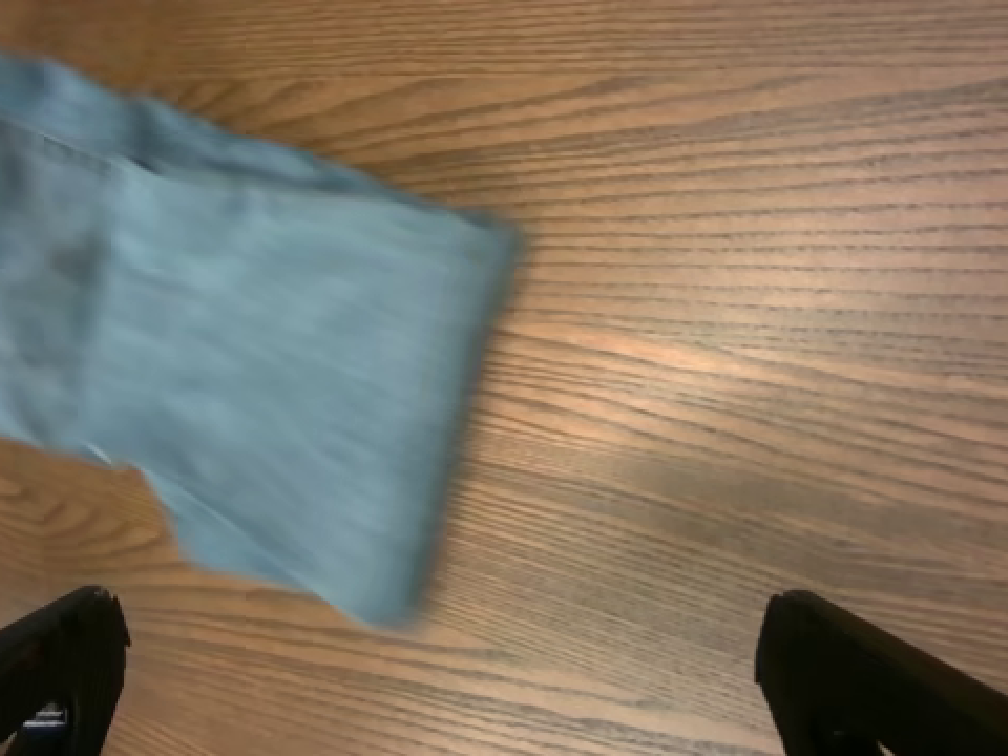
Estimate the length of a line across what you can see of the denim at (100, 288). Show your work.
Real size: about 24.2 cm
Endpoints: (45, 448), (165, 105)
Apparent size = sqrt((165 - 45)^2 + (448 - 105)^2) = 363 px
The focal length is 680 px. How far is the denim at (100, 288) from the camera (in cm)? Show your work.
Depth = focal length * real size / apparent size = 680 * 24.2 / 363 = 45.3 cm
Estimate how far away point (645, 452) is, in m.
0.31
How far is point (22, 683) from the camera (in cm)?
7.3
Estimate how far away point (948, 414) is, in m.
0.27
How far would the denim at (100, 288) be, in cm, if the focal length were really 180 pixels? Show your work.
Depth = focal length * real size / apparent size = 180 * 24.2 / 363 = 12.0 cm
